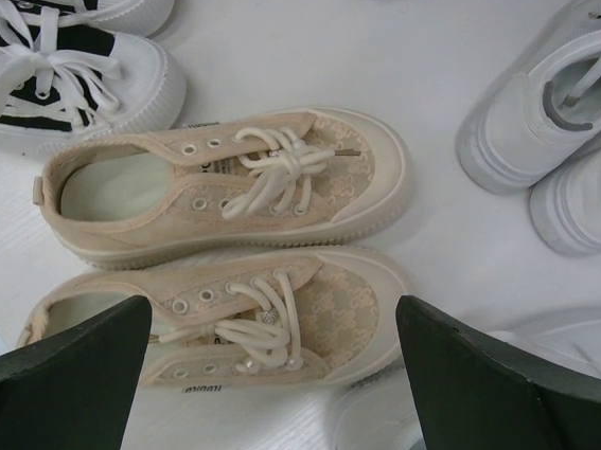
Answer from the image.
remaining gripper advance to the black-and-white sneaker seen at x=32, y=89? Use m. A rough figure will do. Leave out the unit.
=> 0.17
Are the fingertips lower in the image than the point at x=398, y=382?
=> no
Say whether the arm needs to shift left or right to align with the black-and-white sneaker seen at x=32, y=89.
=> left
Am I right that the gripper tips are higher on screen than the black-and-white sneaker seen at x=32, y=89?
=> no
